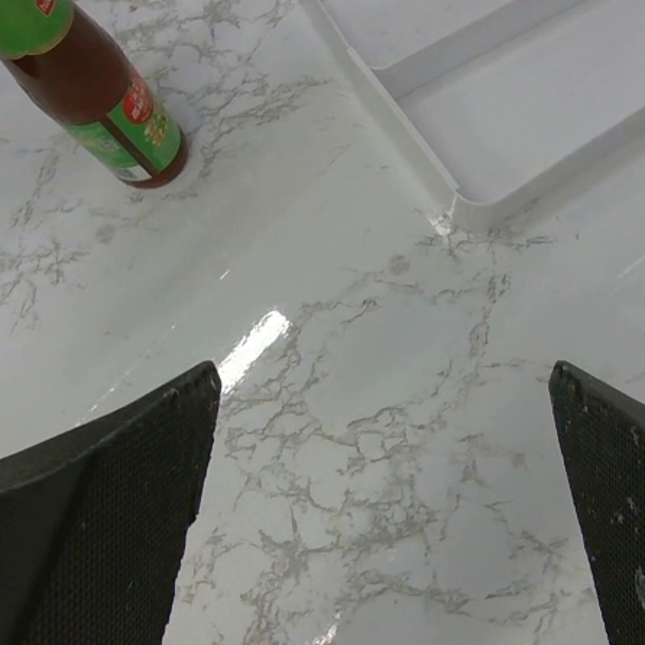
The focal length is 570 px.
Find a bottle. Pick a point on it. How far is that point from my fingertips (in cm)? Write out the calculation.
Where the fingertips would meet: pixel (382, 378), depth ≈ 14.9 cm
Bottle: pixel (62, 58), depth ≈ 26.2 cm
Ahead = object depth - fingertip depth = 26.2 - 14.9 = 11.3 cm
Right of the fingertips ≈ -15.1 cm
Down from the fingertips ≈ -13.3 cm
Total distance = sqrt(ahead^2 + right^2 + down^2) = sqrt(11.3^2 + (-15.1)^2 + (-13.3)^2) = 23.1 cm
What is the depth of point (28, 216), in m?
0.376
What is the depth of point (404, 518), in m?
0.315
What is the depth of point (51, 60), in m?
0.258
